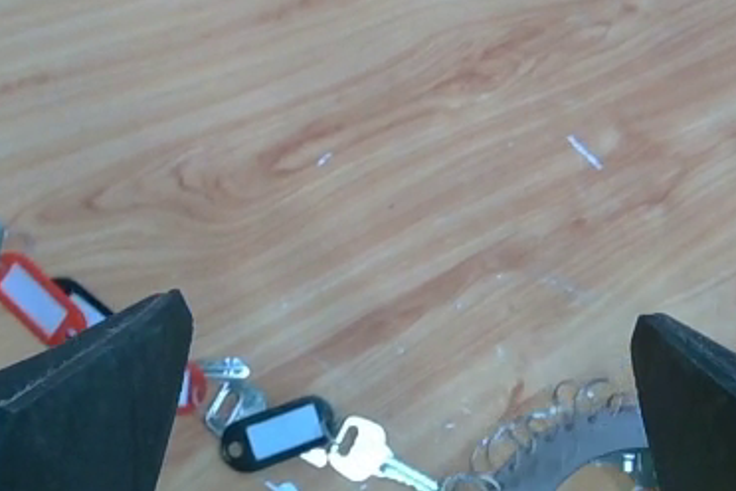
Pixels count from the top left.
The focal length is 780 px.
<question>Relative to the black tag located at (272, 436), is a rightward gripper move in the camera view a move toward or away from it?</question>
<answer>Away from</answer>
<question>To help someone find the red-tagged key located at (22, 286), should I tell them to look left of the bare key located at (361, 454) in the image?</question>
<answer>Yes</answer>
<question>Which side should I shove the red-tagged key located at (22, 286) from, right or left, so it slides out of the frame across the closer side edge?</question>
<answer>Right</answer>
<question>If the items were listed from top to bottom as they appear in the image, would the bare key located at (361, 454) come after the red-tagged key located at (22, 286)?</question>
<answer>Yes</answer>
<question>Which side of the gripper, from the camera's view, would a correct description put the black tag located at (272, 436) on, left or right?</question>
<answer>Left</answer>
